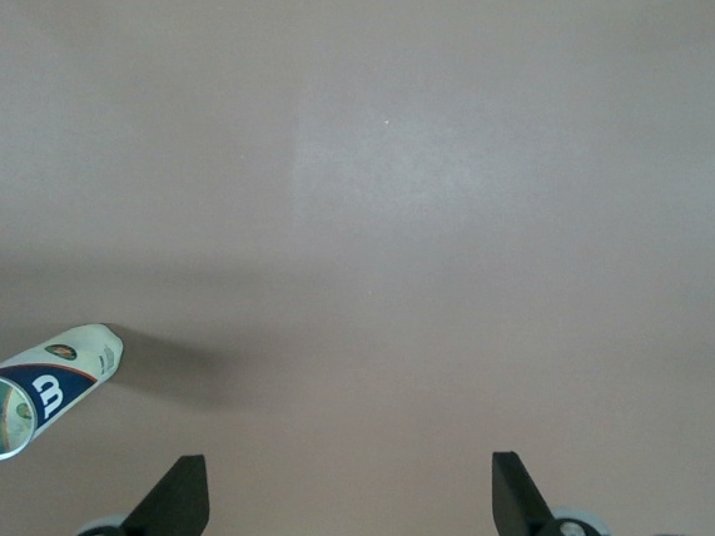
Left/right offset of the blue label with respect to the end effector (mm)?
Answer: From here, 310 mm to the left.
